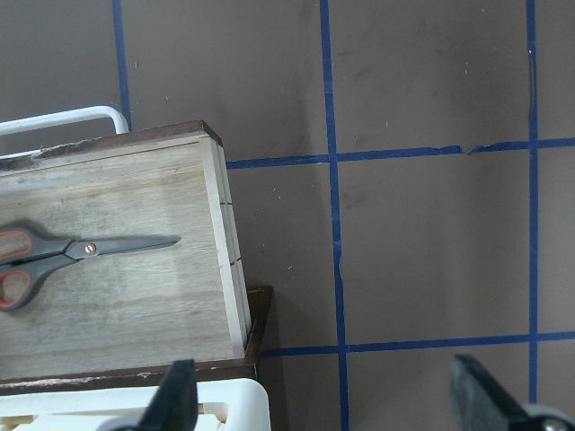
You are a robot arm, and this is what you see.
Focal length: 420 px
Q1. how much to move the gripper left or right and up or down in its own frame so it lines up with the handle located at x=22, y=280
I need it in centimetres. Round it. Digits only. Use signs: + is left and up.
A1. (27, -3)

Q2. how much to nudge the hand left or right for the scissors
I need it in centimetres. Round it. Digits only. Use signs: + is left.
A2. 25

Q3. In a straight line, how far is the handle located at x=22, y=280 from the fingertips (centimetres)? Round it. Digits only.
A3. 35

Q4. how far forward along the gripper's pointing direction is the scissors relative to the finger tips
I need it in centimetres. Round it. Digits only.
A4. 22

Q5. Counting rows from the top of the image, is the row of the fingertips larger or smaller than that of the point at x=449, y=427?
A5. smaller

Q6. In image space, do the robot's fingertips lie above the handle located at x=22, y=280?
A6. no

